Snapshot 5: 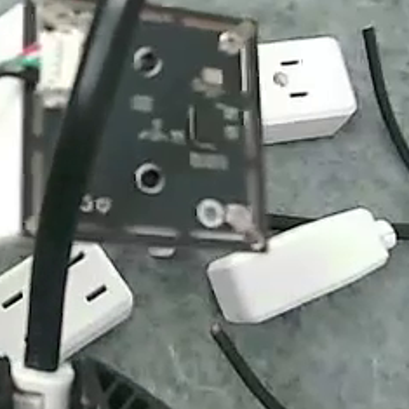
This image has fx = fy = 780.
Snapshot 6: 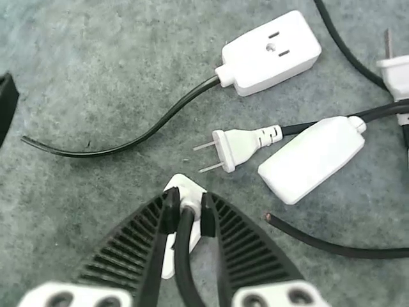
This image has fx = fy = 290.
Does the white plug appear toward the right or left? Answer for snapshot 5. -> Right.
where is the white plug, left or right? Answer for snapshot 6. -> Right.
